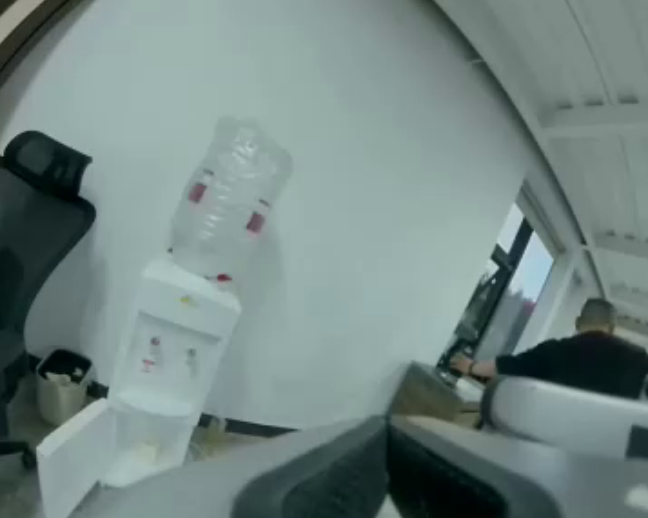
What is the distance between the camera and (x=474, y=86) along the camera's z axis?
1.479 m

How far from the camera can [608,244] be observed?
210.4cm

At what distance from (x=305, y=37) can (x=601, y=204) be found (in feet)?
9.774

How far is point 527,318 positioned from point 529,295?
1.032ft

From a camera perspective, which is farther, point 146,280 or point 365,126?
point 365,126

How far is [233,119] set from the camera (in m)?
0.744

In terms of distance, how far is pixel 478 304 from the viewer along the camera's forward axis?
7.660ft

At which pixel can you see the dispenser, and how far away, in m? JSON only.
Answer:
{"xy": [171, 349], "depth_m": 0.724}

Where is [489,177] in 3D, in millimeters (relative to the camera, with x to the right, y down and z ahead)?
(1129, -597, 1658)

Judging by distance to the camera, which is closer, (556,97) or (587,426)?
(587,426)

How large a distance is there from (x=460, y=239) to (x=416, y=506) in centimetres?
180.6

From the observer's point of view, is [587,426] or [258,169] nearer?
[587,426]

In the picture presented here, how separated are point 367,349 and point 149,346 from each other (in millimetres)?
1134

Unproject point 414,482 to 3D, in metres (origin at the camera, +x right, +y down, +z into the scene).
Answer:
(0.030, 0.080, 0.075)

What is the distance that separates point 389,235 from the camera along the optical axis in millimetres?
1437

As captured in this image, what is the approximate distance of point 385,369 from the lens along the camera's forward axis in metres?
1.587

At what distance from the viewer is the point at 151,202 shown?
1023 millimetres

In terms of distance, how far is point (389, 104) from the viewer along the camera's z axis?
130.5cm
